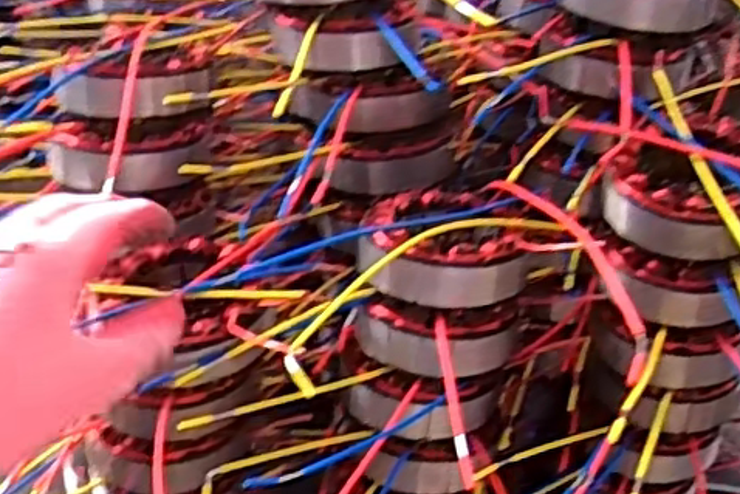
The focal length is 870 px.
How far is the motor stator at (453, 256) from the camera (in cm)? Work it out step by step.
Edges: (355, 252), (531, 252)
Actual span: about 9.2 cm
Apparent span = 531 - 355 = 176 px
Depth = focal length * actual span / apparent span = 870 * 9.2 / 176 = 45.5 cm
